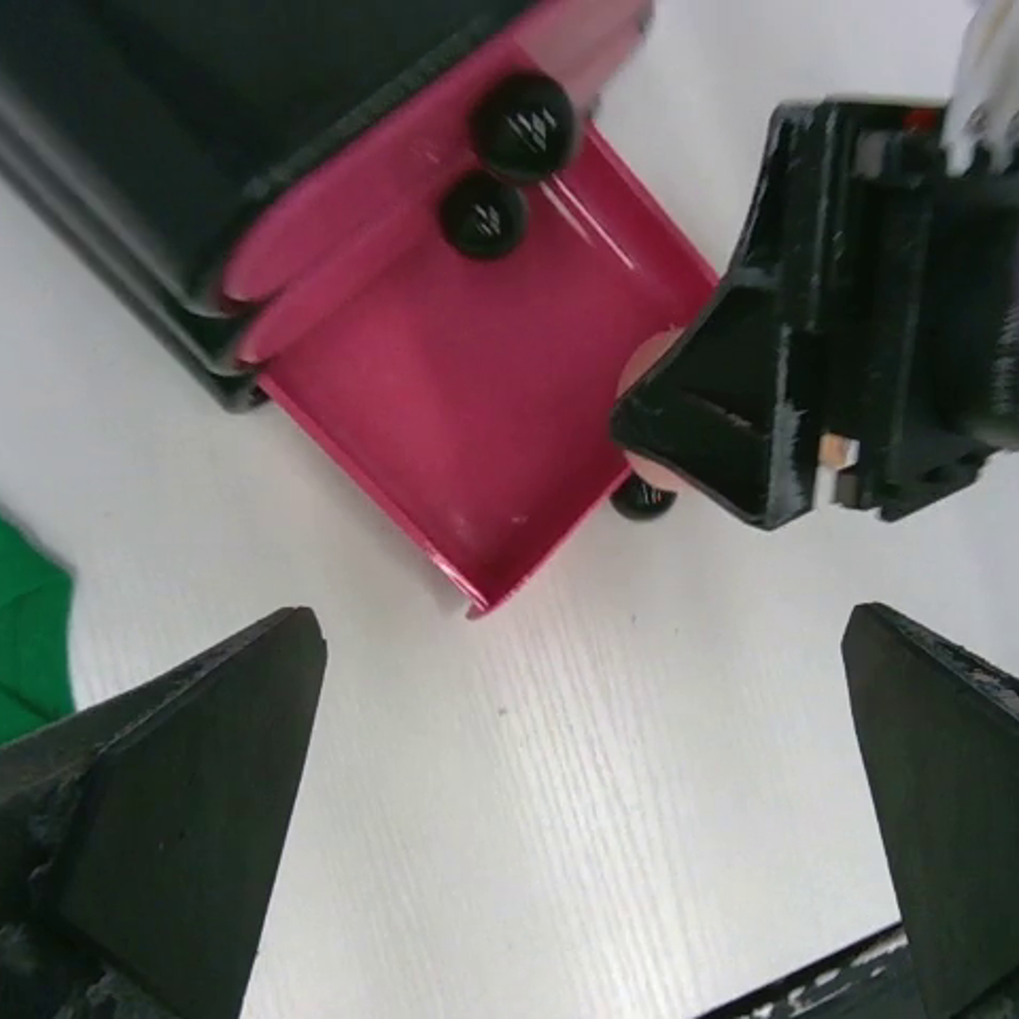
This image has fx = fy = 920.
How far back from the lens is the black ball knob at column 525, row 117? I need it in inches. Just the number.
9.5

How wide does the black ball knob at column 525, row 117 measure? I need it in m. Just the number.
0.029

